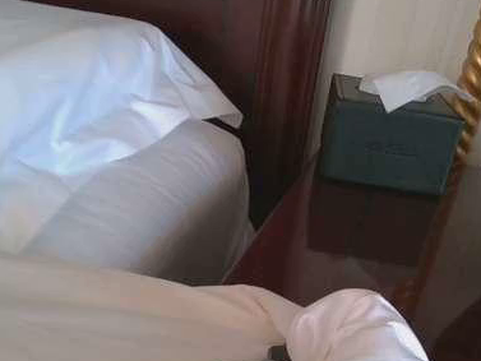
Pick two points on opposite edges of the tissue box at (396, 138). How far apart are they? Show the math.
True size ≈ 12.4 cm
Edge pixels: (322, 123), (455, 151)
Size in pixels = √((455 − 322)² + (151 − 123)²) = 136 px
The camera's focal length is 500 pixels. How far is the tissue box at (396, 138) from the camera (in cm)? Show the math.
Depth = focal length × true size ÷ size in pixels = 500 × 12.4 ÷ 136 = 45.6 cm
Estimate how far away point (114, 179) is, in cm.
43.4
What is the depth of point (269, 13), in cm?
63.5
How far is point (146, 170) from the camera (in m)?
0.47
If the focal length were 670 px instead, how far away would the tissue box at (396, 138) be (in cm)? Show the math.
Depth = focal length × true size ÷ size in pixels = 670 × 12.4 ÷ 136 = 61.1 cm
